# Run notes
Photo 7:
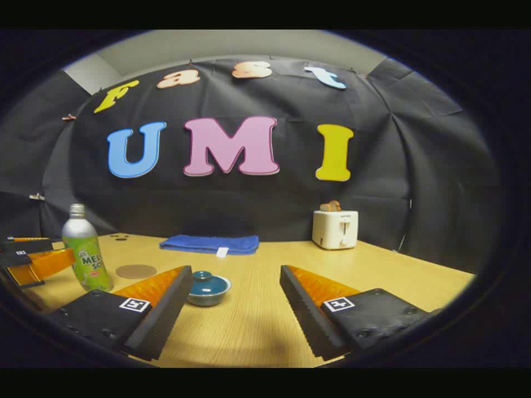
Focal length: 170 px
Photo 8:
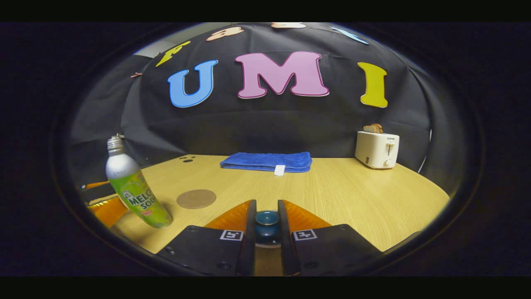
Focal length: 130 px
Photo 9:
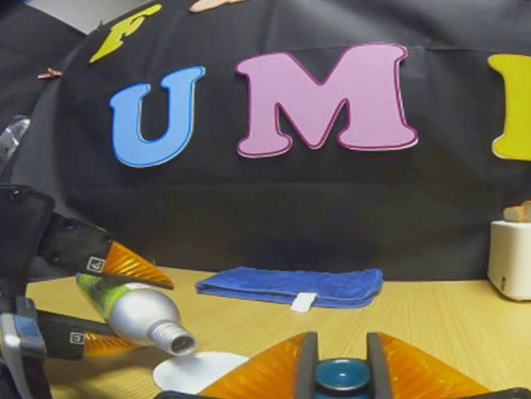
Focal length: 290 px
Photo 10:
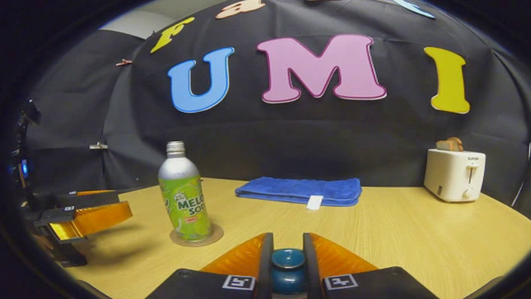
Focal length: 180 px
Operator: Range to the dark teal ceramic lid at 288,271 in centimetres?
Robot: 8.3 cm
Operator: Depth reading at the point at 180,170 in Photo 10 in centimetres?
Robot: 22.2 cm
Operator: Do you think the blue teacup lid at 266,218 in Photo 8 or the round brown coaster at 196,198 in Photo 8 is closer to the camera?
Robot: the blue teacup lid
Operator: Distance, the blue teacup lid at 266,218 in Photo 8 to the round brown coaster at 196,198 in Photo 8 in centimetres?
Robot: 22.1 cm
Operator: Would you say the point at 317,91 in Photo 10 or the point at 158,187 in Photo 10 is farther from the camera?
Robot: the point at 158,187 in Photo 10
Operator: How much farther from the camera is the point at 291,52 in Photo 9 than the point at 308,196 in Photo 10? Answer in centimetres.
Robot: 13.4 cm
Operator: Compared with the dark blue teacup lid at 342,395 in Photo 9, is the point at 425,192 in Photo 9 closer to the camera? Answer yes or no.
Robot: no
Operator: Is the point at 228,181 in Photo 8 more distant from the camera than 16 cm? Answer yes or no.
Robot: yes
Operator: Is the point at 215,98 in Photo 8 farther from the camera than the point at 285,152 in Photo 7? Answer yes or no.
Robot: no
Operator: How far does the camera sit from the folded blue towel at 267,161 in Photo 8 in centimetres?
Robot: 48.2 cm
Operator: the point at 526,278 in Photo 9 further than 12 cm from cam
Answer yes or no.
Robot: yes
